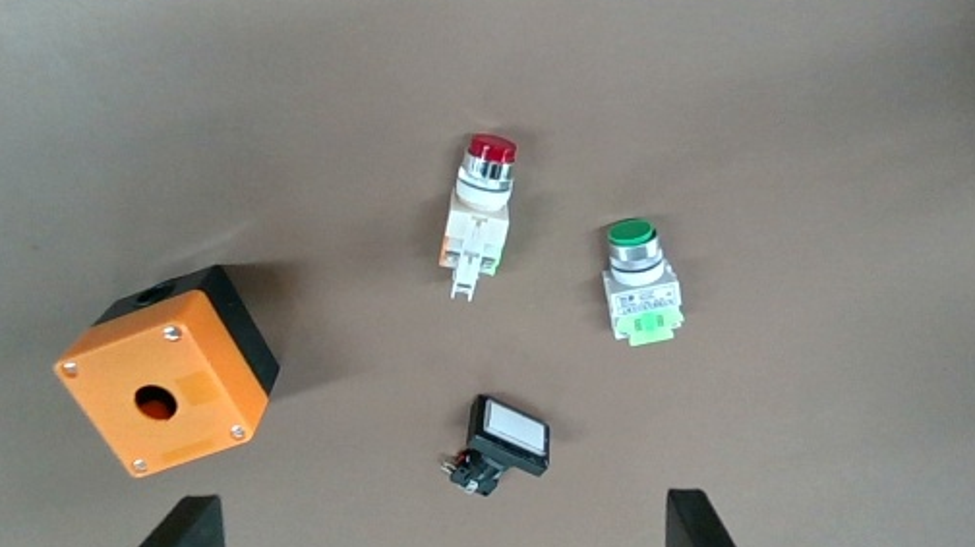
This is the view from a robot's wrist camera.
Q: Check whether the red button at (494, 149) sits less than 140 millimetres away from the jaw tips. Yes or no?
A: No.
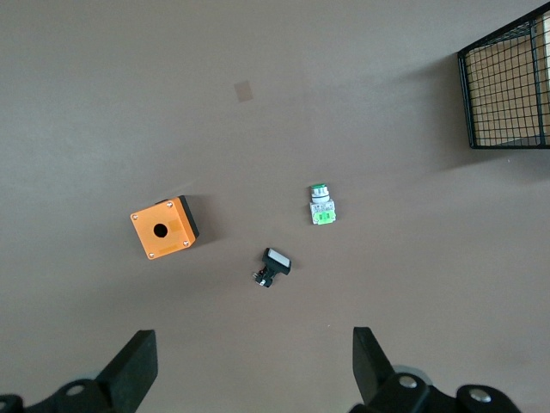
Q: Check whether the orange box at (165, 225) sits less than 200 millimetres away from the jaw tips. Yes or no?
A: No.
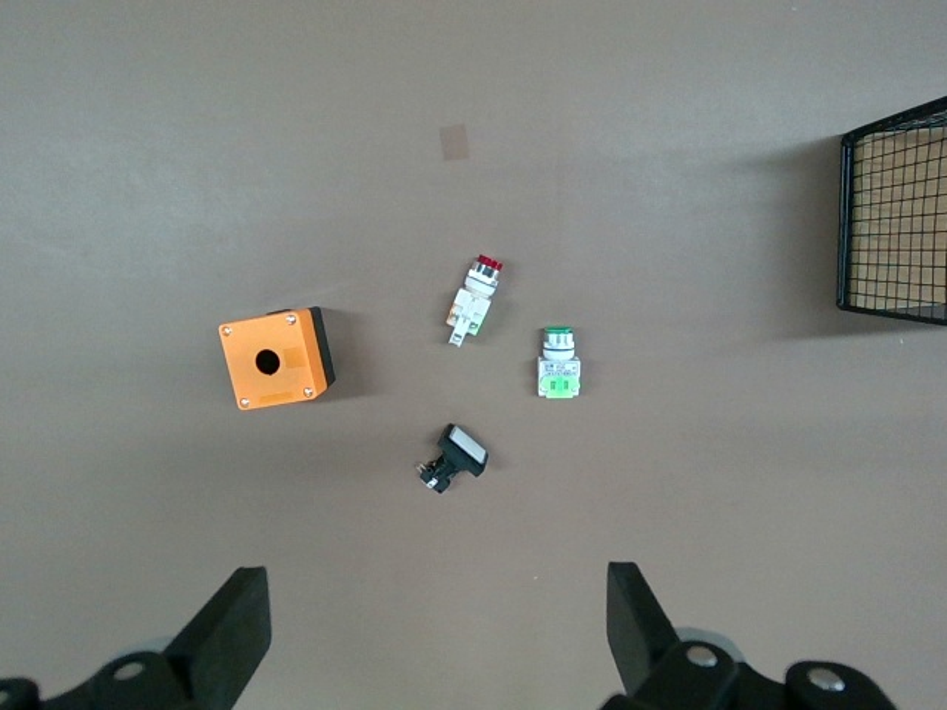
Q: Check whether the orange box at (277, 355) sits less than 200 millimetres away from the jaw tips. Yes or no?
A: No.
